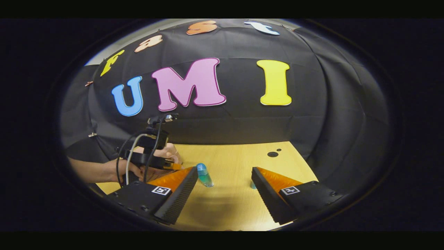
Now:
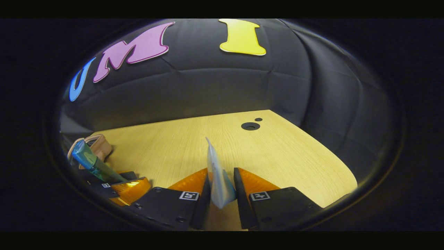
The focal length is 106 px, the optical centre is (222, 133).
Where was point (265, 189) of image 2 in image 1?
on the gripper
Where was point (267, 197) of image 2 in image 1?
on the gripper
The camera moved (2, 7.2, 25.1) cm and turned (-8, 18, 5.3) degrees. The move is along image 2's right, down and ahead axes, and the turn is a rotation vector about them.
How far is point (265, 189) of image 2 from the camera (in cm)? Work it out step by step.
In image 1: it moves with the camera, so can't triangulate
Estimated depth ≈ 8.0 cm
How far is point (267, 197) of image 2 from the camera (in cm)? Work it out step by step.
In image 1: it moves with the camera, so can't triangulate
Estimated depth ≈ 6.1 cm
